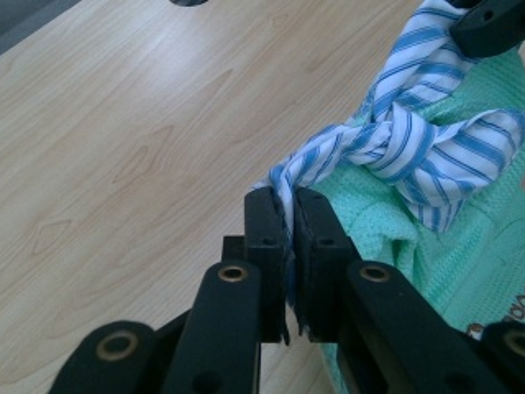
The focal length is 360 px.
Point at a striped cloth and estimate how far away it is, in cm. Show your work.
Pixel: (440, 161)
Edge pixels: (361, 106), (464, 200)
Span in the image = √((464 − 361)² + (200 − 106)²) = 139 px
Real span ≈ 4.2 cm
Distance = focal length × real span ÷ span in the image = 360 × 4.2 ÷ 139 = 10.9 cm
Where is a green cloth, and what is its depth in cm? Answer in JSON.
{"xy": [506, 266], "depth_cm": 19.6}
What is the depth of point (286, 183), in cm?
9.2
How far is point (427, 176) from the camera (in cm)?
10.3
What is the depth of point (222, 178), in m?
0.248
